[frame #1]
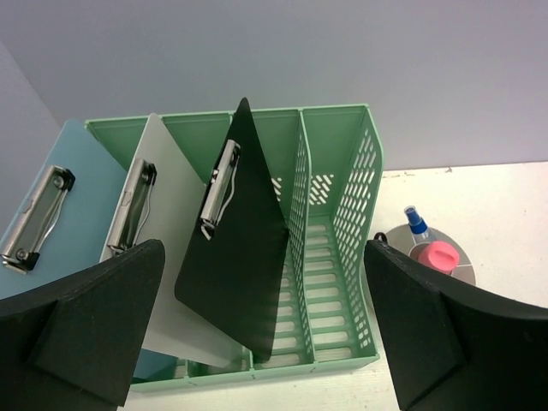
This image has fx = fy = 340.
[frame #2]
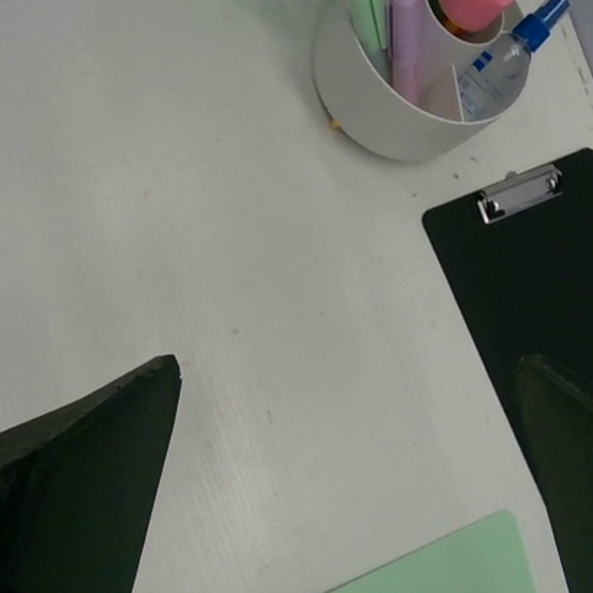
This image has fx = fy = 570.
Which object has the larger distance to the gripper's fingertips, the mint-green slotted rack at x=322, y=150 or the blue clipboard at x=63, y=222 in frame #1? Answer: The mint-green slotted rack.
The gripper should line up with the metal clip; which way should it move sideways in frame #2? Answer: Right.
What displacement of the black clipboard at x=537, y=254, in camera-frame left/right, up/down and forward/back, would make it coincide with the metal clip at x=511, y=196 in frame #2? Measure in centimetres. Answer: Left by 2.4 cm, up by 5.1 cm and back by 0.4 cm.
